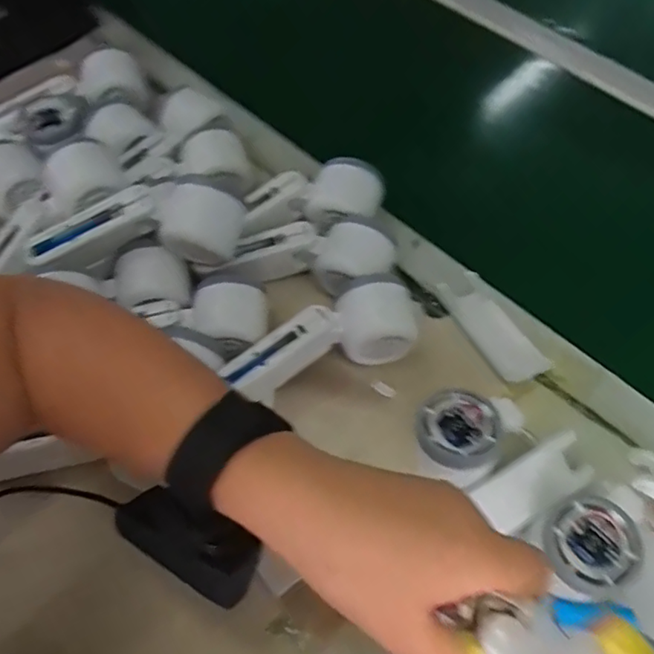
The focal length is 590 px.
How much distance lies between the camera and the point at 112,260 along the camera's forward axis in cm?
46.3

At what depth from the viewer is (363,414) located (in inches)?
17.70

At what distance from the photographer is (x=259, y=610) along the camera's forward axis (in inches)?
15.23

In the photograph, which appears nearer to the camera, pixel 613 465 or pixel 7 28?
pixel 613 465

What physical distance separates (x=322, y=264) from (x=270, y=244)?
4.7 cm

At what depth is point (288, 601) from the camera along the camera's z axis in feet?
1.28

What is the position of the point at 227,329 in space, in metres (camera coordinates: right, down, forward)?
(-0.074, 0.002, 0.440)

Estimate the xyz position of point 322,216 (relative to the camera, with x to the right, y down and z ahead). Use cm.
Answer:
(-0.3, -9.2, 49.3)

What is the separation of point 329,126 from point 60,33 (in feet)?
1.57

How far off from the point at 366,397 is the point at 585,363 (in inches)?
6.89

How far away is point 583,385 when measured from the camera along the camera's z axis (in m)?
0.46

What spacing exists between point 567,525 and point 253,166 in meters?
0.41

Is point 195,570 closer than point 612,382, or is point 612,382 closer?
point 195,570

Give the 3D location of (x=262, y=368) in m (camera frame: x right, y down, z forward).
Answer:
(-0.045, 0.029, 0.419)

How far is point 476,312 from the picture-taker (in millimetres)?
475

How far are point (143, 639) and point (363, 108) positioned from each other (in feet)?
2.74

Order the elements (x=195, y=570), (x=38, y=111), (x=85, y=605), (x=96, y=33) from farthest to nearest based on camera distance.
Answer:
(x=96, y=33)
(x=38, y=111)
(x=85, y=605)
(x=195, y=570)

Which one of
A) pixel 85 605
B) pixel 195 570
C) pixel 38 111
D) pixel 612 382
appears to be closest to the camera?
pixel 195 570

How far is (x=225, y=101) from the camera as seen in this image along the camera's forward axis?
0.56 metres

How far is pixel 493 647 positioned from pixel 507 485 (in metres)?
0.17

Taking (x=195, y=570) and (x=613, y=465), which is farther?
(x=613, y=465)

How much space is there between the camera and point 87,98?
541 millimetres

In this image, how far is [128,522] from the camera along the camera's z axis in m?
0.29
